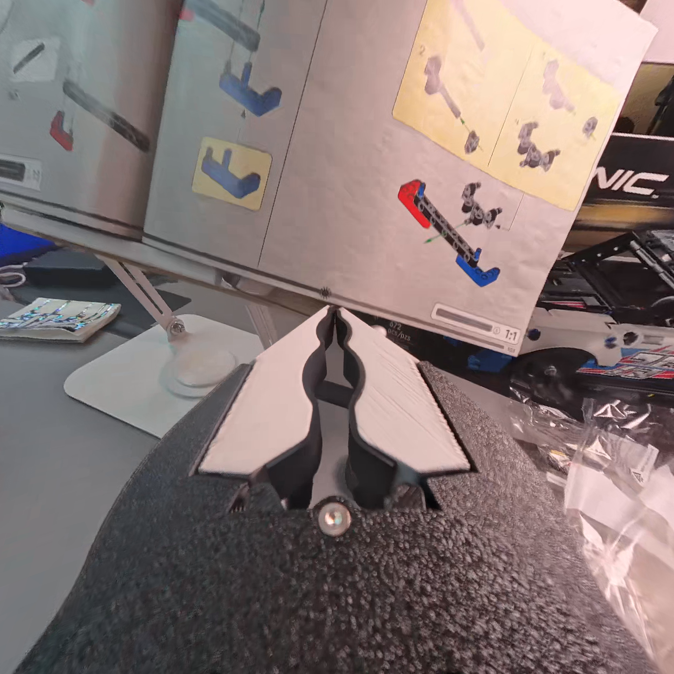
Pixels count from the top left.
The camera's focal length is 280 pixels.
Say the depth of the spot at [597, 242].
about 9.2 inches
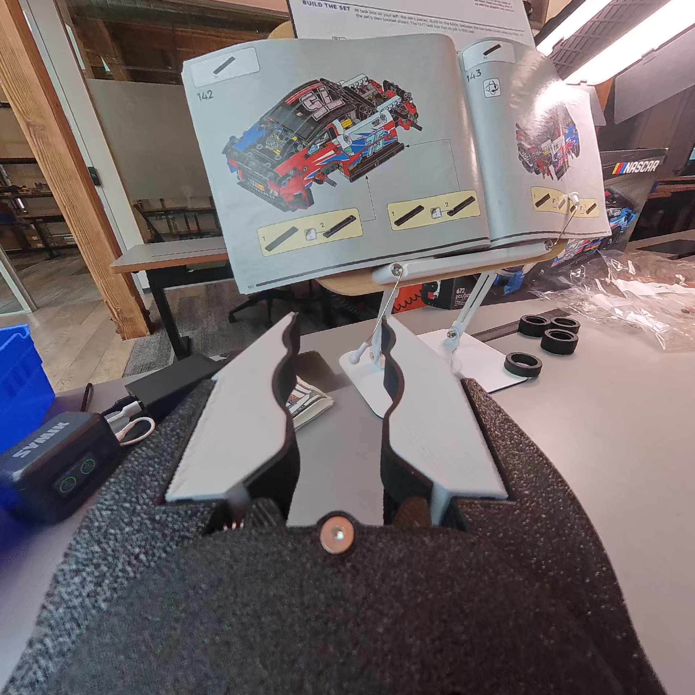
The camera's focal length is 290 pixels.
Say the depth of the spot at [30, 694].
about 1.5 inches
